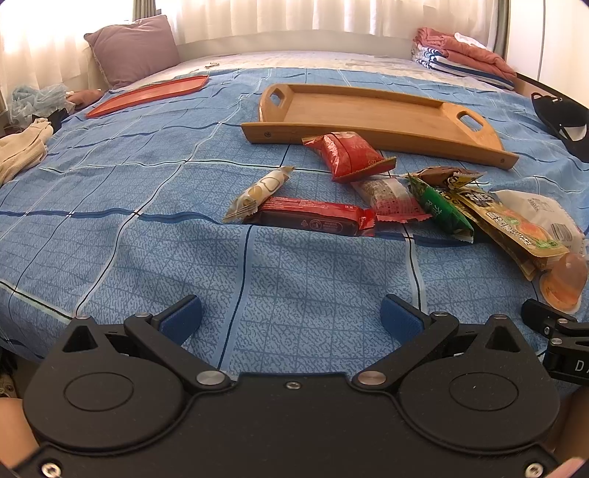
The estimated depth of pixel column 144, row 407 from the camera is 44mm.
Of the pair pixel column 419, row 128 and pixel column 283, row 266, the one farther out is pixel column 419, row 128.
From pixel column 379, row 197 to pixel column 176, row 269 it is 151mm.
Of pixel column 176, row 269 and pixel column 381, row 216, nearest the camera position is pixel column 176, row 269.
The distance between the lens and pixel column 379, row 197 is 198mm.
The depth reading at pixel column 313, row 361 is 122mm.
